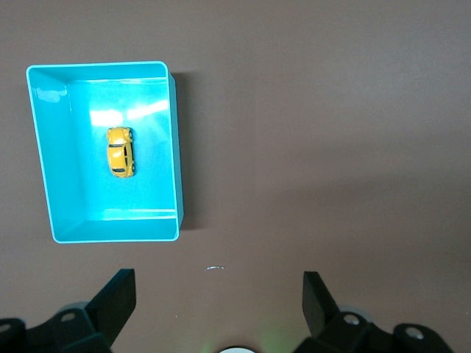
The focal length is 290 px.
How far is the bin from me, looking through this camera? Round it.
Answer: Approximately 48 cm
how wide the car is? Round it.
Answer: Approximately 5 cm
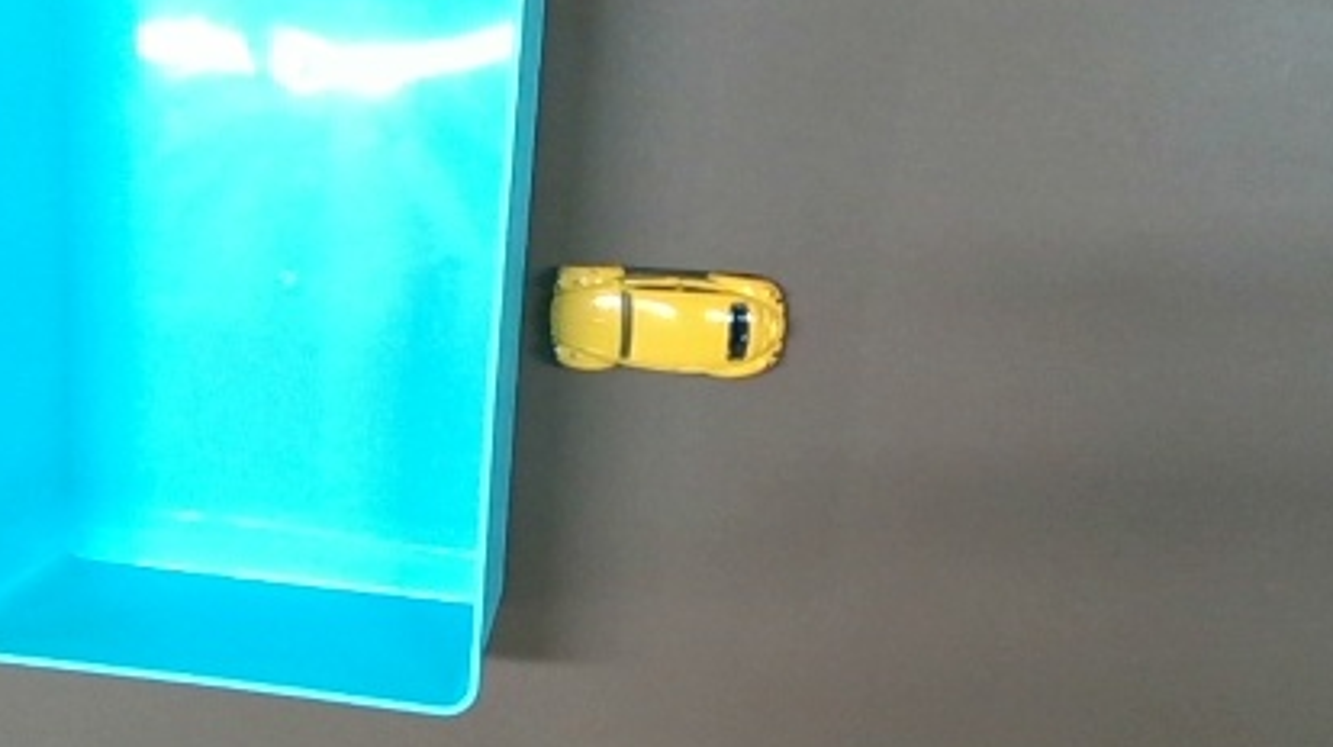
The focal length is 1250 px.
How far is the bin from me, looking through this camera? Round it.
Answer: Approximately 53 cm
